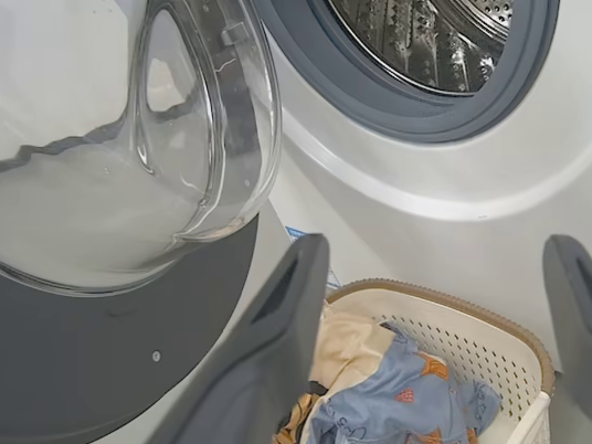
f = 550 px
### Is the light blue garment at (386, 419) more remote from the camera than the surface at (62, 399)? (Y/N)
Y

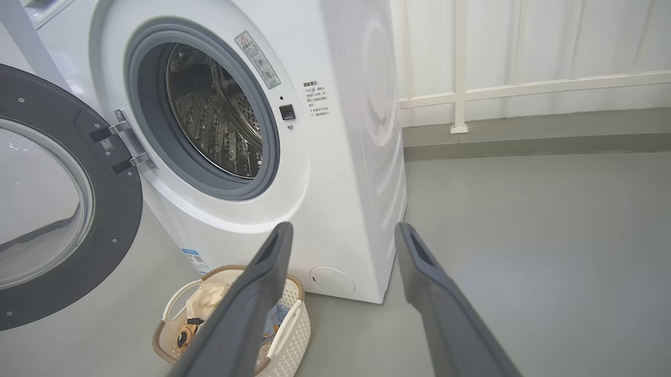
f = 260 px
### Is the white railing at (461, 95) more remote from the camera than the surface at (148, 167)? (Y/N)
Y

